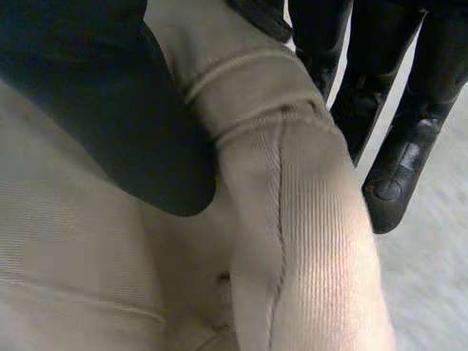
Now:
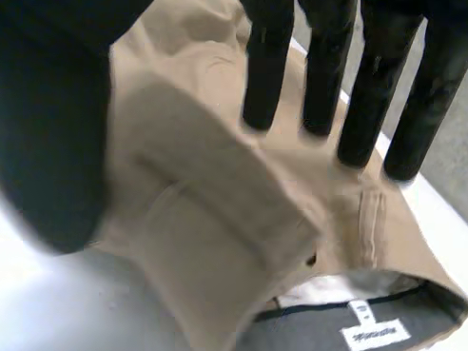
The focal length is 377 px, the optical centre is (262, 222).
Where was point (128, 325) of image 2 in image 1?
out of view
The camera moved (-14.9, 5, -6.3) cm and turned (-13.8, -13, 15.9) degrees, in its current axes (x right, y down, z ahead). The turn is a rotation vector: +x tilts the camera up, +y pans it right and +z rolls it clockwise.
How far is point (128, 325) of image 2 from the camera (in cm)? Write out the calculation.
Match in image 1: out of view, so can't triangulate
Estimated depth: about 19.2 cm
